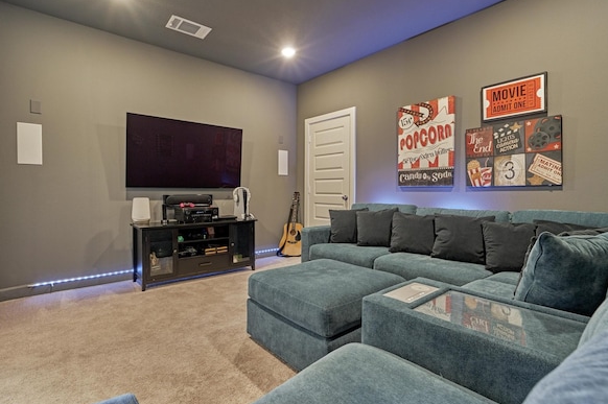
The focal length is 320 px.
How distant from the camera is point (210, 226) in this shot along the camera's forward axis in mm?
3779

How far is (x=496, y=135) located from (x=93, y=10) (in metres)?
4.10

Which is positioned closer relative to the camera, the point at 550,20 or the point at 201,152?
the point at 550,20

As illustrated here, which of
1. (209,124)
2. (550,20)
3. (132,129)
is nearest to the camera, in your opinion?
(550,20)

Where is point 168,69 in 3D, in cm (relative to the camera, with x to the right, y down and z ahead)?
(-171, -167, 391)

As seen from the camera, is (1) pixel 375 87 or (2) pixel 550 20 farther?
(1) pixel 375 87

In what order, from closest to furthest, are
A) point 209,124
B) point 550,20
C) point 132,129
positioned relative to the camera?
1. point 550,20
2. point 132,129
3. point 209,124

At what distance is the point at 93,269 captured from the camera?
3.42 metres

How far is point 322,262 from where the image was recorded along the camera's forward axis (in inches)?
97.2

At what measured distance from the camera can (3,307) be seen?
274 centimetres

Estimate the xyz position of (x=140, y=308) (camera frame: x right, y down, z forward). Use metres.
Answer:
(-1.45, 0.94, 2.75)

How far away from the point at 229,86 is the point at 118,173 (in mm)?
1928

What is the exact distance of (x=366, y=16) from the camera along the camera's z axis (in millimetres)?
3207

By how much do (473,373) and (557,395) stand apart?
79cm

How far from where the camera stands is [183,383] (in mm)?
1693

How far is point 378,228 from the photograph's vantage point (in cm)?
332

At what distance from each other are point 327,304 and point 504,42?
3.03 meters

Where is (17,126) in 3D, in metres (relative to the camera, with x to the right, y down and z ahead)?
(-2.77, -0.73, 2.95)

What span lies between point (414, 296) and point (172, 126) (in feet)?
11.2

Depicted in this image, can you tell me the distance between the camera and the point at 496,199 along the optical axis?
3.12m

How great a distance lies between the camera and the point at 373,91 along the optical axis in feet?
13.6

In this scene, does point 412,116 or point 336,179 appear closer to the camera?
point 412,116

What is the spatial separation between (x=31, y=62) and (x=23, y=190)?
1.28 m
